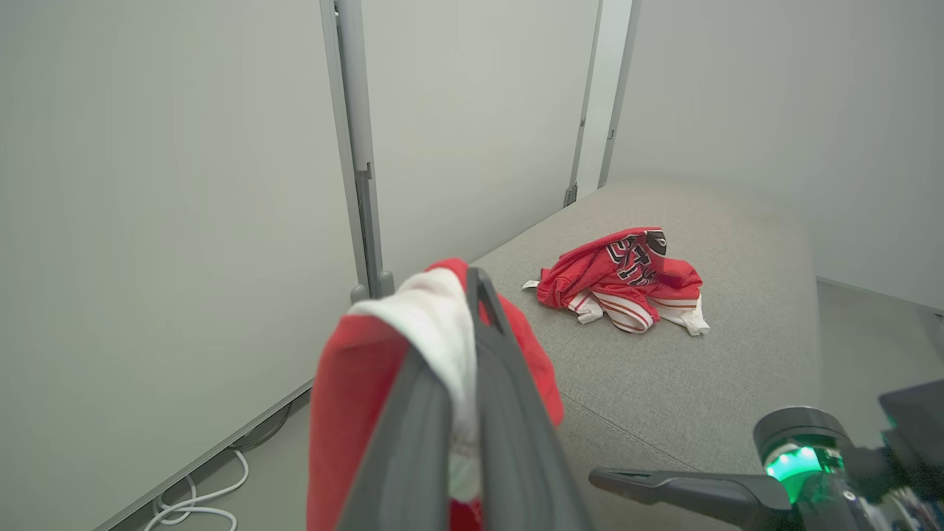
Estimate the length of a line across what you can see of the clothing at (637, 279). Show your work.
Physical size ~ 22.1 cm
Edge pixels: (541, 276), (701, 282)
Apparent size = sqrt((701 - 541)**2 + (282 - 276)**2) = 160 px
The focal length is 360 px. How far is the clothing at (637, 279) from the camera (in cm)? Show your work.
Distance from the camera = focal length * physical size / apparent size = 360 * 22.1 / 160 = 49.7 cm
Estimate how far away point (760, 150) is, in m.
1.17
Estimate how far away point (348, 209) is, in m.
0.72
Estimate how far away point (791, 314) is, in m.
0.54
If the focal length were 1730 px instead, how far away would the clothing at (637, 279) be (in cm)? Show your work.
Distance from the camera = focal length * physical size / apparent size = 1730 * 22.1 / 160 = 239.0 cm
